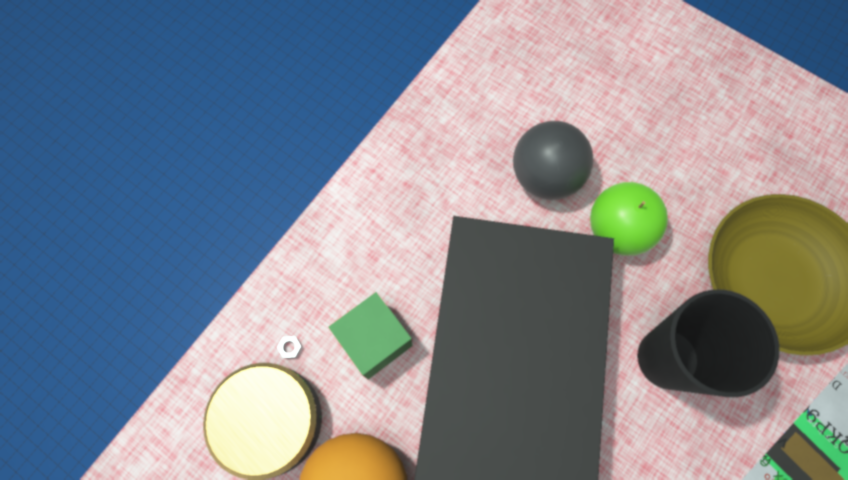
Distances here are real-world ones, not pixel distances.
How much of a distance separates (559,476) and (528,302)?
12.3 centimetres

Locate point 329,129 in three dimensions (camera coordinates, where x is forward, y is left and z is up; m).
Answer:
(1.394, 0.214, 0.250)

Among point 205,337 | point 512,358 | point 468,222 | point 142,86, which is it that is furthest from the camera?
point 142,86

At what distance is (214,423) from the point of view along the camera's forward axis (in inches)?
18.01

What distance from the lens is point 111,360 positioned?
1.25 m

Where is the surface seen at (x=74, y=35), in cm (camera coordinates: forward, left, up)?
(147.2, 83.6, 48.9)

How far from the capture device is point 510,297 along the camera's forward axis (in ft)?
1.52

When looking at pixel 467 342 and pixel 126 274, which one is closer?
pixel 467 342

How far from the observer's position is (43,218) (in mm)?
1337

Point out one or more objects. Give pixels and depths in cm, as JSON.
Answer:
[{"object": "bowl", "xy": [787, 268], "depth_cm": 52.0}, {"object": "nut", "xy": [285, 342], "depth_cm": 50.4}]

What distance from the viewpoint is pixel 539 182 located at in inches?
19.58

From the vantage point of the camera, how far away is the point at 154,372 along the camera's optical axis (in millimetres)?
1239

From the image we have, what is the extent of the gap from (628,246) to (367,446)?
0.25 m

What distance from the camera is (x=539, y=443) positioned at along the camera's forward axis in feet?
1.42

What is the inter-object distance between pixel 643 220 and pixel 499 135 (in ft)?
0.51

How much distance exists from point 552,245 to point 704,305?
4.54 inches

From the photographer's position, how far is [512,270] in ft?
1.54

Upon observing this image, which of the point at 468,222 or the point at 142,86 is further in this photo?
the point at 142,86
